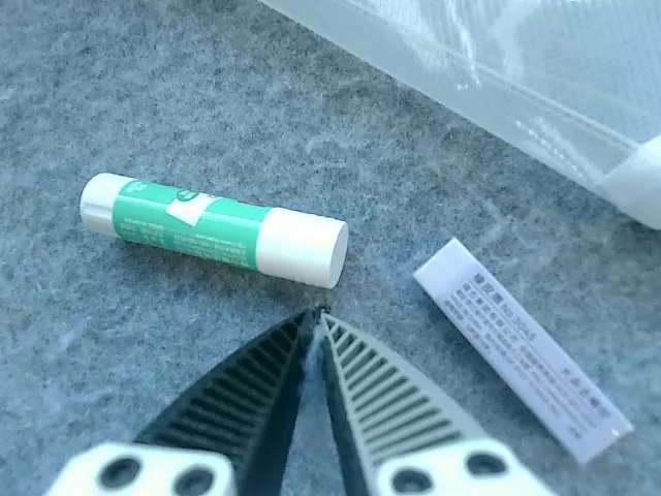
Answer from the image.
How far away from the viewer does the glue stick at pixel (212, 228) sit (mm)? 142
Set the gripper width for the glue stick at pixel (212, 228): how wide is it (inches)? 0.8
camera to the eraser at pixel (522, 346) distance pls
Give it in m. 0.125
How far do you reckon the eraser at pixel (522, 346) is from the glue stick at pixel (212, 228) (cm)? 9.4
